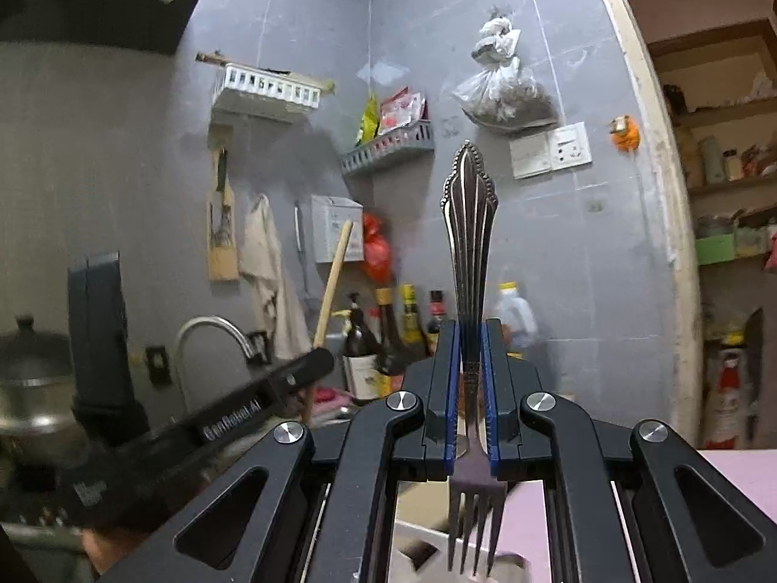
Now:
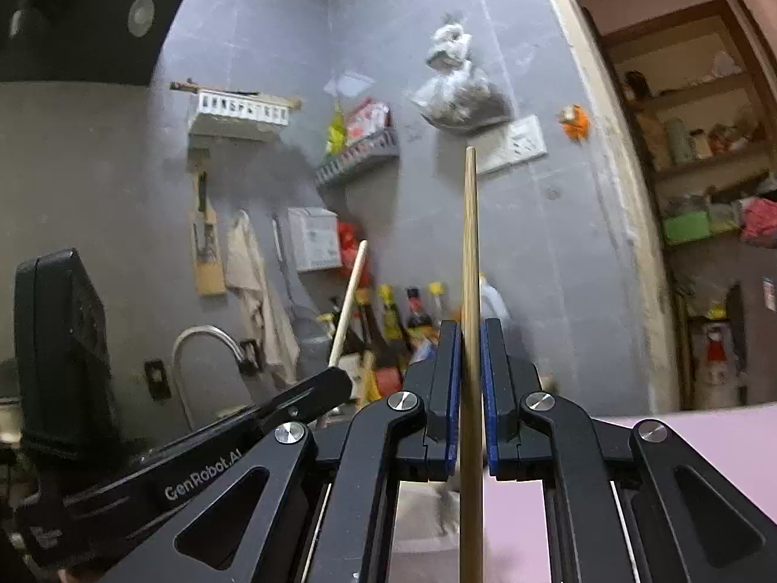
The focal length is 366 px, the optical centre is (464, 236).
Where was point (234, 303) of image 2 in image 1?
[247, 291]
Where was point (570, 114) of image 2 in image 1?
[621, 125]
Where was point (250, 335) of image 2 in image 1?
[261, 327]
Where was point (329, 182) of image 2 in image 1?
[357, 172]
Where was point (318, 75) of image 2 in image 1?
[353, 59]
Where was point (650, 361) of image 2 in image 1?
[676, 389]
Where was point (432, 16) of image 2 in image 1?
[478, 8]
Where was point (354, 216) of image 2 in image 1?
[381, 209]
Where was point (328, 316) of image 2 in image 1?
[344, 312]
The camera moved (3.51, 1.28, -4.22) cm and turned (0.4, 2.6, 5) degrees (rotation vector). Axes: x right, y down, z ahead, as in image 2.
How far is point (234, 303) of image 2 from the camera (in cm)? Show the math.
Same point in image 1: (247, 291)
Lens distortion: too large to triangulate
Estimated depth ≈ 70.7 cm
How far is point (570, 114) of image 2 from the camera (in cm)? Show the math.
Same point in image 1: (621, 125)
Lens distortion: too large to triangulate
Estimated depth ≈ 66.1 cm
